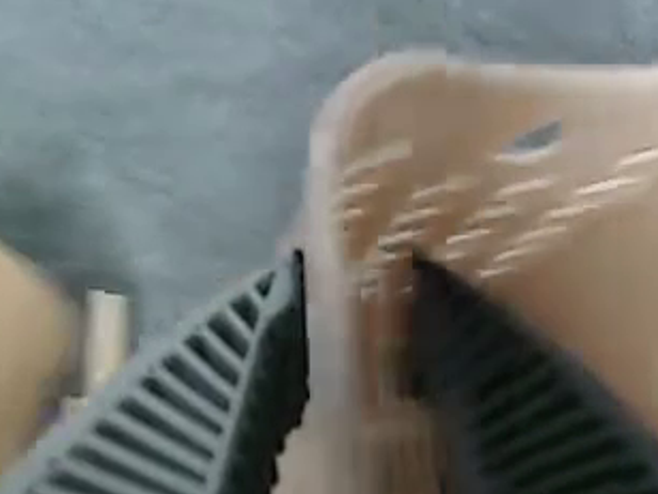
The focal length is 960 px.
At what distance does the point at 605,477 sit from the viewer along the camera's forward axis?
0.306ft

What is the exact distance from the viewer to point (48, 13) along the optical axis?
0.976 feet

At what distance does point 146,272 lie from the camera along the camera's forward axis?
0.903 ft

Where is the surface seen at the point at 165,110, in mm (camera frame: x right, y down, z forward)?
(-49, -41, 291)

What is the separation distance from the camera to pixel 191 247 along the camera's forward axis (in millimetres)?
280

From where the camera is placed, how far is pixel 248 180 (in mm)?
290

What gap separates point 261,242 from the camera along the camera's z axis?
0.937ft

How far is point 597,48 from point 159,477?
0.874 ft

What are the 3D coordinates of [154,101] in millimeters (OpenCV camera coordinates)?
(-52, -44, 292)

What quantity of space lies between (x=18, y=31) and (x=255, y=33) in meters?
0.070

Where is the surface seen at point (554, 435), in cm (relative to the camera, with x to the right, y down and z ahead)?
(2.3, 1.9, 10.0)

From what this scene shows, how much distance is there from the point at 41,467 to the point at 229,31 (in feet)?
0.740

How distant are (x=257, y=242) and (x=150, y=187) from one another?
0.034 m

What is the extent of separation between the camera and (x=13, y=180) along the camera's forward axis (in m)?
0.280

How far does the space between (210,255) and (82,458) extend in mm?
183

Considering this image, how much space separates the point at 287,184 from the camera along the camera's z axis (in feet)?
0.959

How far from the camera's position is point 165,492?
9.5cm
